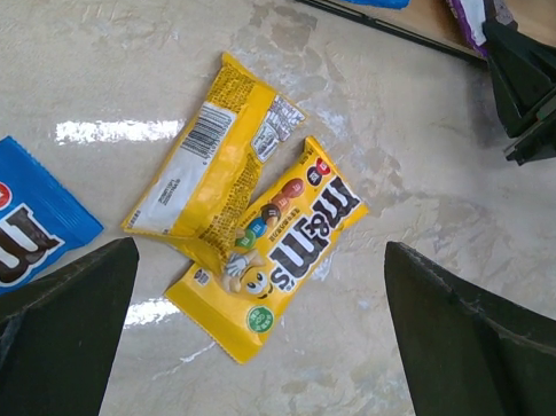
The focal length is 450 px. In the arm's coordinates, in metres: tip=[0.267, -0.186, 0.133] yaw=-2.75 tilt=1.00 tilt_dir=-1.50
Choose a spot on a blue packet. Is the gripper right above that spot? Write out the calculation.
Blue packet: pixel (5, 219)
Going straight down, the gripper lands at: (177, 236)
Gap right in the picture: about -0.081 m
Gap up in the picture: about 0.009 m
Picture right, in the arm's axes = (cos(yaw), sin(yaw)) = (cos(-2.75), sin(-2.75)) = (-0.924, -0.382)
Picture up, in the arm's axes = (-sin(yaw), cos(yaw)) = (0.382, -0.924)
Move = gap right * picture right + gap up * picture up = -0.081 * (-0.924, -0.382) + 0.009 * (0.382, -0.924) = (0.078, 0.023) m
New position = tip + move = (0.267, -0.186) + (0.078, 0.023) = (0.345, -0.163) m
Distance to move = sqrt(0.078^2 + 0.023^2) = 0.081 m
Lined up (within 0.02 m)? 0.081 >= 0.02, so no
